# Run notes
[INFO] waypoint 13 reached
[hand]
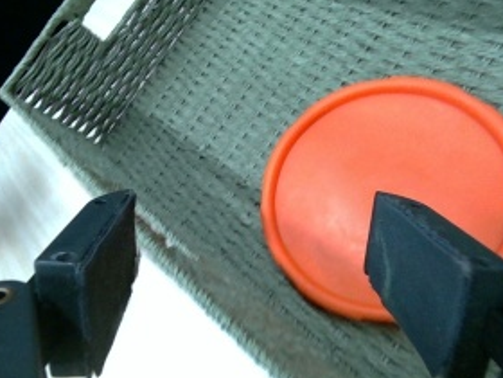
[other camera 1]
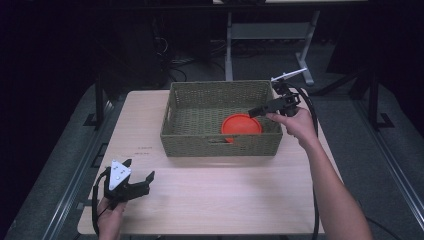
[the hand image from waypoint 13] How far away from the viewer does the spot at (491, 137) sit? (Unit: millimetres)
Around 227 millimetres.
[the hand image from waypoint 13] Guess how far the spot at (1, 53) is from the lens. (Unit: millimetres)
Around 711 millimetres.
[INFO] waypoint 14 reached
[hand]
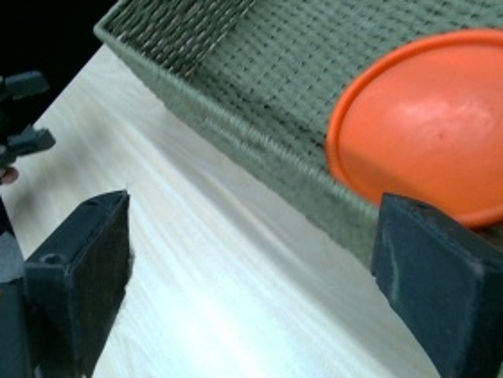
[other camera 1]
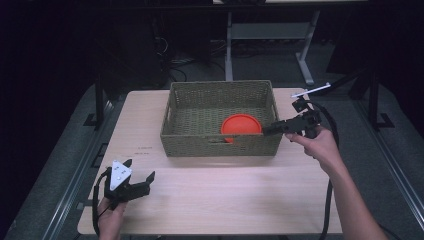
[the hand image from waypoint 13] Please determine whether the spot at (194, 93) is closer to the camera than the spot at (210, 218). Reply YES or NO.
NO.
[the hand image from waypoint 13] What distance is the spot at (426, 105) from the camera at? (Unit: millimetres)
Around 250 millimetres.
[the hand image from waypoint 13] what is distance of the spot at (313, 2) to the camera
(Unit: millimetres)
Around 338 millimetres.
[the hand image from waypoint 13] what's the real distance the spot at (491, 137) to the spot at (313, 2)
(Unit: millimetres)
Around 189 millimetres.
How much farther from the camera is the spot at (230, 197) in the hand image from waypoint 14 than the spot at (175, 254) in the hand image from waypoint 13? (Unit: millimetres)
140 millimetres.
